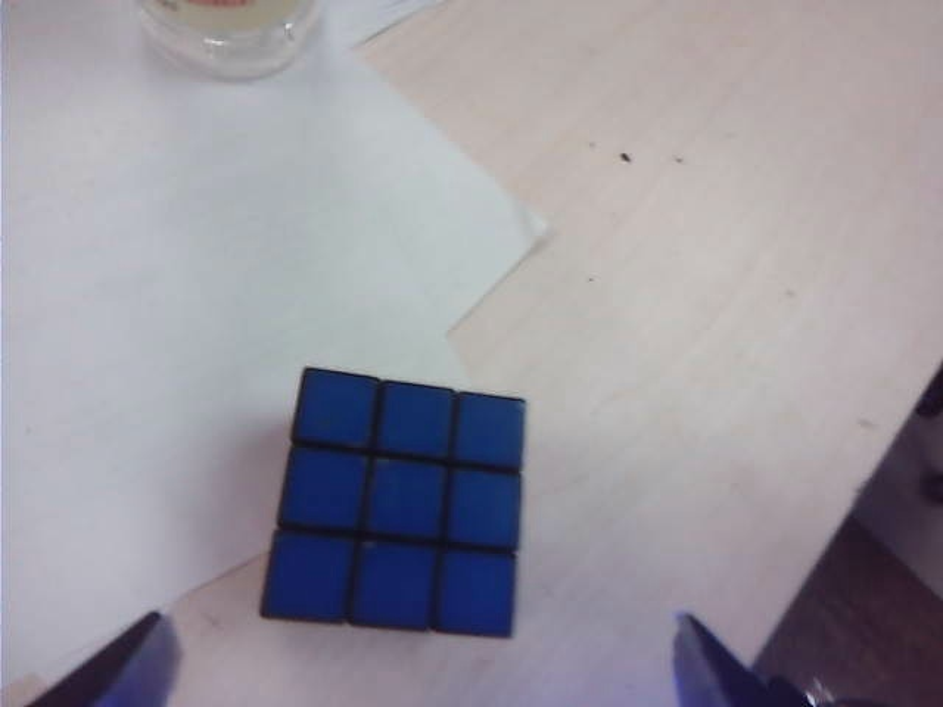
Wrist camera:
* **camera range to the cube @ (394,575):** 150mm
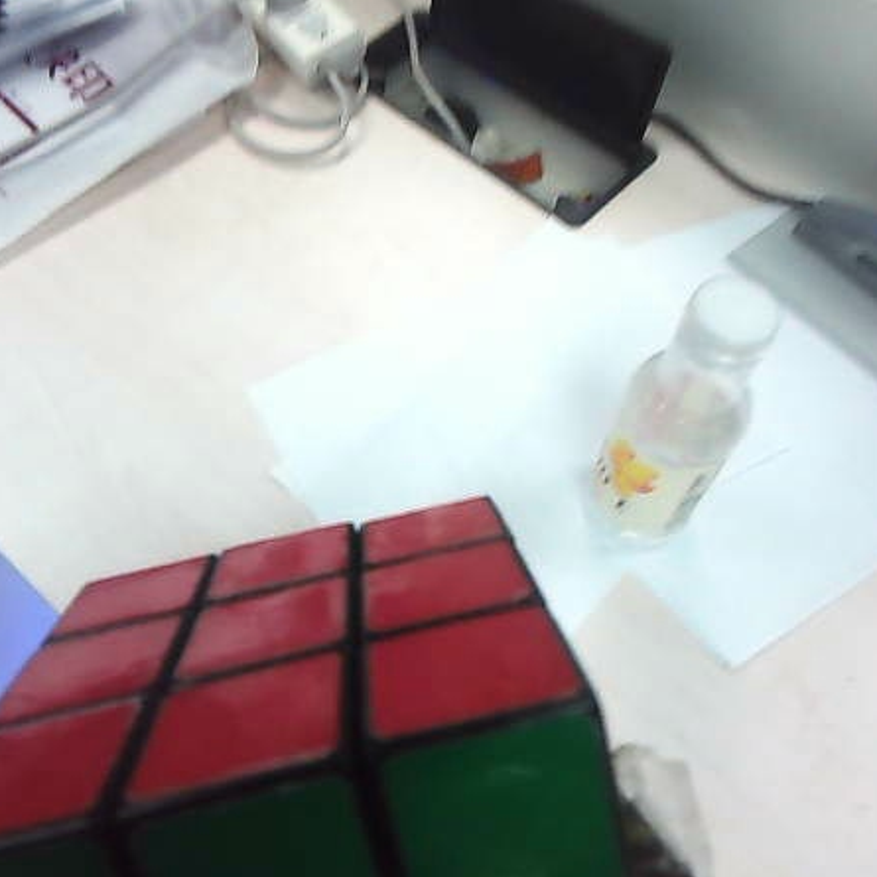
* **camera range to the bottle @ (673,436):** 456mm
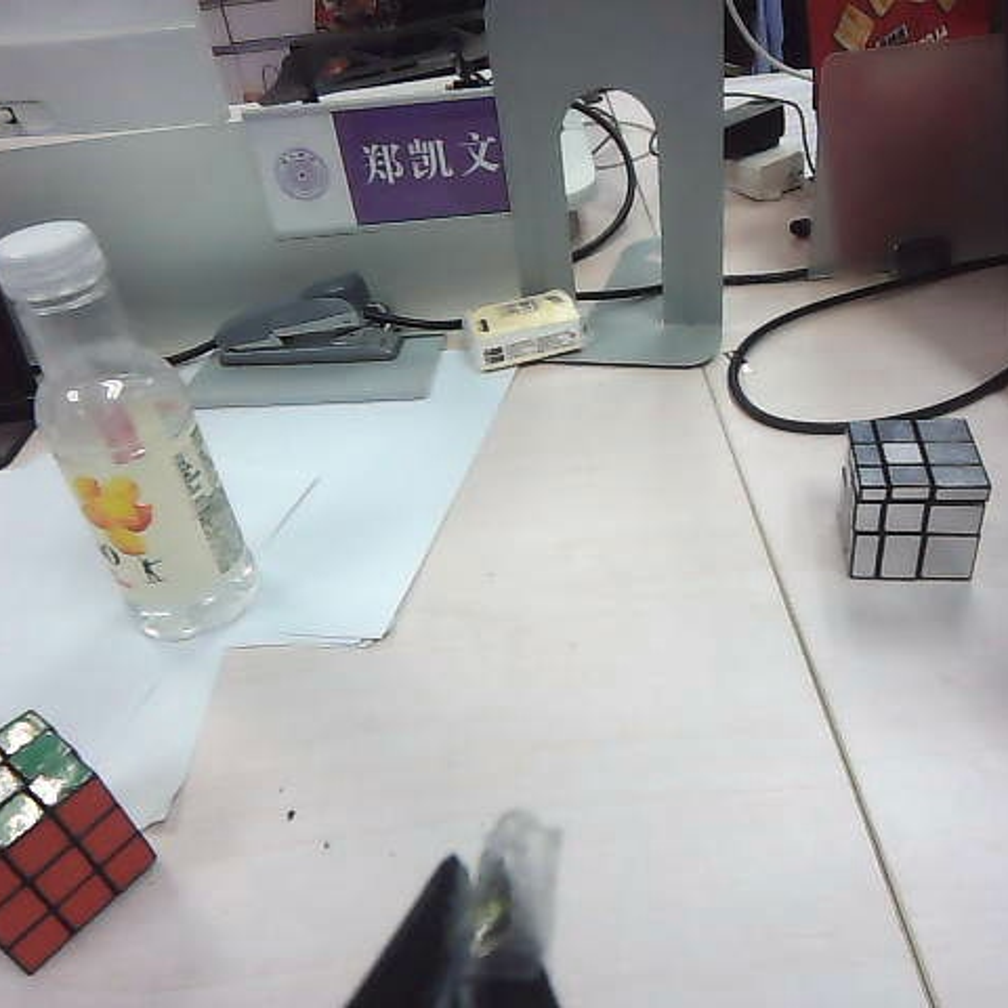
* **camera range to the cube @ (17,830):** 334mm
